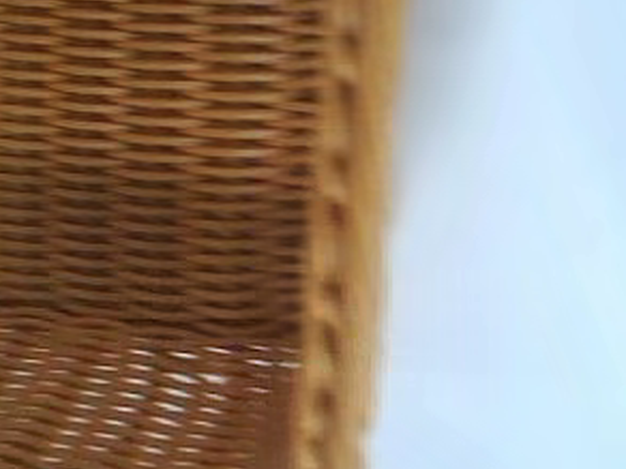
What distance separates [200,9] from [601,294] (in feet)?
0.434

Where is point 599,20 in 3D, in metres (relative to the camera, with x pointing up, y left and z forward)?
(0.054, -0.072, 0.280)

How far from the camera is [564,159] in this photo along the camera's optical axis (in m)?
0.288

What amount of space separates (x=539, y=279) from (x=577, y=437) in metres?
0.044

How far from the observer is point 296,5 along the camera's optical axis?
29.4 cm

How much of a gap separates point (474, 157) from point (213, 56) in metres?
0.077

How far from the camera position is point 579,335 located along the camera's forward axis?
0.296 m

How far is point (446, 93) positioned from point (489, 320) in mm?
63

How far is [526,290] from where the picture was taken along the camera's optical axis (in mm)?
297

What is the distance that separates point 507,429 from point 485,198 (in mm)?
64

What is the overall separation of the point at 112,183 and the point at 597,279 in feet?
0.452

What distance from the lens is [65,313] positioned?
0.330m

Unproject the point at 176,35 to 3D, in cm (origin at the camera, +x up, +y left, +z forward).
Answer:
(5.6, 3.8, 30.5)

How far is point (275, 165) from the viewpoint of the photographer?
0.305 metres

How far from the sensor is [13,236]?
33.0cm

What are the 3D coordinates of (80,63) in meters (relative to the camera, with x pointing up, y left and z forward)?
(0.050, 0.067, 0.315)

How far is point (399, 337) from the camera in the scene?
309 mm

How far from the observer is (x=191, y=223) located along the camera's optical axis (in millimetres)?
313
